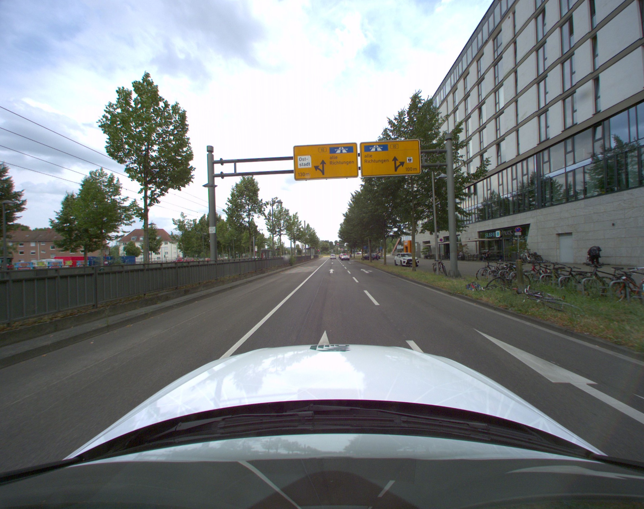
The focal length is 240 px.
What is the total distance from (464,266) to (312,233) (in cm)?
3948

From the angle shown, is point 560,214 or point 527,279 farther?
point 560,214

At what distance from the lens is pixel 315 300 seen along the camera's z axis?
25.8 feet

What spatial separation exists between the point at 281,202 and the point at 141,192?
606 inches

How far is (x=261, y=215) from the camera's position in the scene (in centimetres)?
1772

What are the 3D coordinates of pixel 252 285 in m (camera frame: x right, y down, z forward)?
(-3.81, 1.65, 12.39)

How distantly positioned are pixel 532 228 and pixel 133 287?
2967cm

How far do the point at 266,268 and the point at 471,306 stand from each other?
15.5 m

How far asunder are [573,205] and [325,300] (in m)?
22.7

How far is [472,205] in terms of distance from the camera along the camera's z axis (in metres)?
32.4

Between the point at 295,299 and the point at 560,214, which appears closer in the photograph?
the point at 295,299

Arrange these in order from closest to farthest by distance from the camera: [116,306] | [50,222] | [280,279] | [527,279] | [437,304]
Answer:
[116,306]
[437,304]
[527,279]
[280,279]
[50,222]

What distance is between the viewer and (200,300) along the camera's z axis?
8483 millimetres

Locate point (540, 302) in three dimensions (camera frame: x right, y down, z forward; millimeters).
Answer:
(5272, 1202, 5935)

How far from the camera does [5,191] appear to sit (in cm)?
1887

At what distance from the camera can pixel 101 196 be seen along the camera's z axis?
1746 cm

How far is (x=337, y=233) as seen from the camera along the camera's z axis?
65901mm

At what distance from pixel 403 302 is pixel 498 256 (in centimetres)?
2779

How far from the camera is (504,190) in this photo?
86.6 ft

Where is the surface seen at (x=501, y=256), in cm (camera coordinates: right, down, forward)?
(1975, 34, 2718)

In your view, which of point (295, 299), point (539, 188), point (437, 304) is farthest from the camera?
point (539, 188)

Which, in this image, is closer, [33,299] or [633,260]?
[33,299]

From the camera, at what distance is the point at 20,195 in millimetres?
20822
